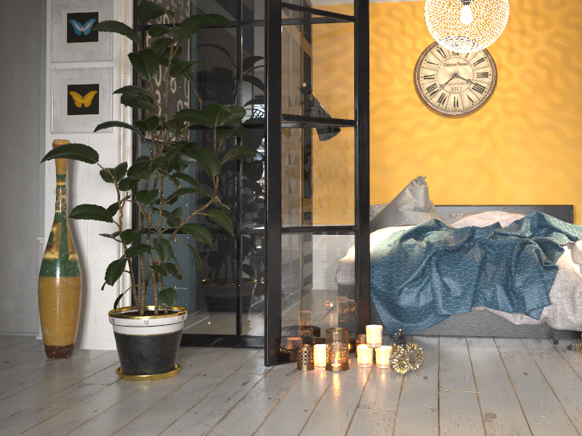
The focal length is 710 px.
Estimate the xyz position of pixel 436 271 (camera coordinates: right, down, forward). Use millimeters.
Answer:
(840, 307, 4071)

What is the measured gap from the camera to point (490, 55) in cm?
612

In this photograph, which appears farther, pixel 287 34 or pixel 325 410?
pixel 287 34

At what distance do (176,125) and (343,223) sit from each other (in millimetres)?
997

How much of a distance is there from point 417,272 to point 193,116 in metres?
1.58

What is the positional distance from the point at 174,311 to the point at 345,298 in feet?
2.86

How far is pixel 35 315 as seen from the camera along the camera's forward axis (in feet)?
14.4

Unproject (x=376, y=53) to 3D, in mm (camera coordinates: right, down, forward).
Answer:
(785, -1509, 6371)

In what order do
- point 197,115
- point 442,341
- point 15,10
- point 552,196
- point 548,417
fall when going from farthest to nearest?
point 552,196 > point 15,10 > point 442,341 > point 197,115 > point 548,417

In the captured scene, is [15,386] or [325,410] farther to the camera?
[15,386]

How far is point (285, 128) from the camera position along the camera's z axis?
3.46m

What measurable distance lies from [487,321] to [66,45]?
2.86 m

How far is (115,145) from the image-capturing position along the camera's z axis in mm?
3889

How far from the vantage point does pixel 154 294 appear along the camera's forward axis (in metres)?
3.34

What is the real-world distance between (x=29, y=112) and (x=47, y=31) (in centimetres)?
64

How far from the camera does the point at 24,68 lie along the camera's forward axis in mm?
4405

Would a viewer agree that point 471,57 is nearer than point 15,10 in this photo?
No

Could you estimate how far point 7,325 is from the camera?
14.6 ft

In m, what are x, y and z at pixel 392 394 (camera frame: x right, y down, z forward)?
(0.42, 0.73, 2.95)

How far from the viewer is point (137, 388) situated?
10.2 feet

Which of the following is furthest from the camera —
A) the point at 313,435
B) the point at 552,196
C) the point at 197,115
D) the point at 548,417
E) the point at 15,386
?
the point at 552,196

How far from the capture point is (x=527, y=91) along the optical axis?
611 centimetres

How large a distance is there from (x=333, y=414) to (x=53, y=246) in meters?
1.79
